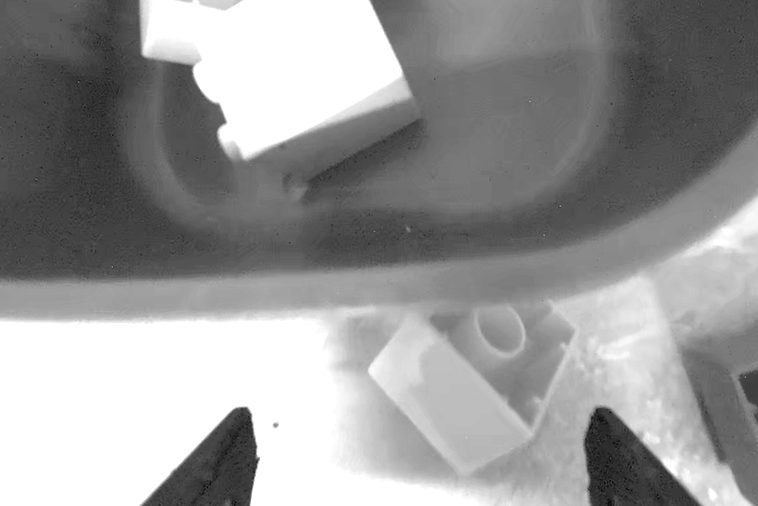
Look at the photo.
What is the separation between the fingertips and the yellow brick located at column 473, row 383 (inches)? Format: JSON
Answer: {"value_in": 0.8}
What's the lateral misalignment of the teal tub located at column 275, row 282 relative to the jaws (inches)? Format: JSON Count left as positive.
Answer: {"left_in": 0.7}
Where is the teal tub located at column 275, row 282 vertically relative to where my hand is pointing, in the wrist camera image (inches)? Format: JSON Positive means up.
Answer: {"up_in": 2.0}
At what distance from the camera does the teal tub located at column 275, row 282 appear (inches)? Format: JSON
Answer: {"value_in": 2.3}
